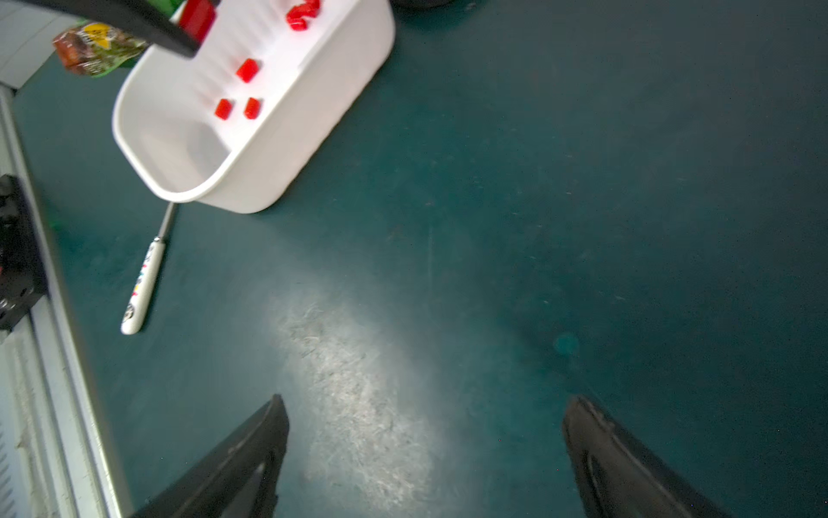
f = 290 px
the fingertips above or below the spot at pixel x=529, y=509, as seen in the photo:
above
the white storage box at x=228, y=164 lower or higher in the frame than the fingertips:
higher
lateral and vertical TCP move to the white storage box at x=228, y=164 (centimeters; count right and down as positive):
[-14, -5]
